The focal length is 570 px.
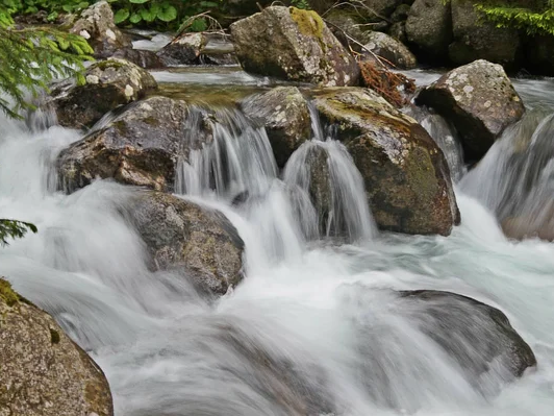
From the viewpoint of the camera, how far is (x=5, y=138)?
19.9 feet

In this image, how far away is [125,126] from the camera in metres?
5.65

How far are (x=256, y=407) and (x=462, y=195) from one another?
15.8 feet

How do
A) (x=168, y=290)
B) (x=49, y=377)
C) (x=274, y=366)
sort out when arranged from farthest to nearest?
(x=168, y=290) → (x=274, y=366) → (x=49, y=377)

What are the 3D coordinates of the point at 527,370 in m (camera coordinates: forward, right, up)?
(4.03, 1.78, -1.15)

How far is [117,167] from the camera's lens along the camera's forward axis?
17.9ft

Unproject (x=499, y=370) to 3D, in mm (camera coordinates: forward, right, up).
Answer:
(3907, 1525, -1114)

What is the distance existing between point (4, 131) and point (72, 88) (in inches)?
32.7

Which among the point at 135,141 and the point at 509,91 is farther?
the point at 509,91

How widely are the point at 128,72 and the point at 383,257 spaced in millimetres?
3429

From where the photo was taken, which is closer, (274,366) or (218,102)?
(274,366)

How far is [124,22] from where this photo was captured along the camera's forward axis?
14564mm

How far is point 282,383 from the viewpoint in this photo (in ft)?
12.1

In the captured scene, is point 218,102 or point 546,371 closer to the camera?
point 546,371

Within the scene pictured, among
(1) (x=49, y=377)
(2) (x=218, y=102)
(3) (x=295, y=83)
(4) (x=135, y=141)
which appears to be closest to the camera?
(1) (x=49, y=377)

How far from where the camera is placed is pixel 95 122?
20.3 feet

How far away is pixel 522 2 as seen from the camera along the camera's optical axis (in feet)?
32.5

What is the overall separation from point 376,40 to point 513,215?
528 centimetres

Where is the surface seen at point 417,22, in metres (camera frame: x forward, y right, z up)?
(11.38, 2.79, 3.69)

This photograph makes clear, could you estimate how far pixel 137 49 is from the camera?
34.1 ft

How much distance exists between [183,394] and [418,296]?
204cm

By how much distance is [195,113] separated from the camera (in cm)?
632

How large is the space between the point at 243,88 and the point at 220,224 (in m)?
2.97
